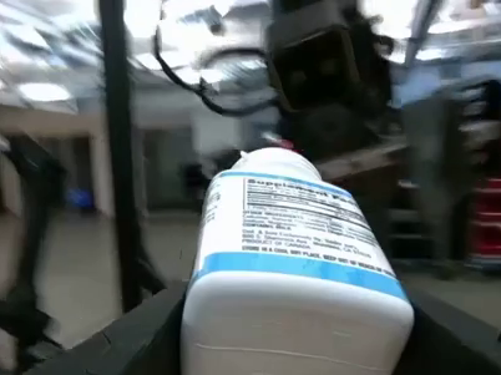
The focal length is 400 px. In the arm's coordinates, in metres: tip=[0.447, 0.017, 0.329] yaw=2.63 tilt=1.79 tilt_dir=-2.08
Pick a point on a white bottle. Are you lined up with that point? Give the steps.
White bottle: pixel (298, 312)
Where the gripper would land if it went straight down: (282, 294)
Error right in the image ≈ 0.001 m
Error up in the image ≈ -0.025 m
Image right, in the arm's axes = (cos(yaw), sin(yaw)) = (cos(2.63), sin(2.63)) = (-0.872, 0.490)
Image up, in the arm's axes = (-sin(yaw), cos(yaw)) = (-0.490, -0.872)
Move = error right × image right + error up × image up = 0.001 × (-0.872, 0.490) + (-0.025) × (-0.490, -0.872) = (0.011, 0.022) m
Goal = tip + move = (0.447, 0.017) + (0.011, 0.022) = (0.458, 0.039) m
Distance to move = √(0.011² + 0.022²) = 0.025 m
Lined up (within 0.02 m)? 0.025 ≥ 0.02, so no
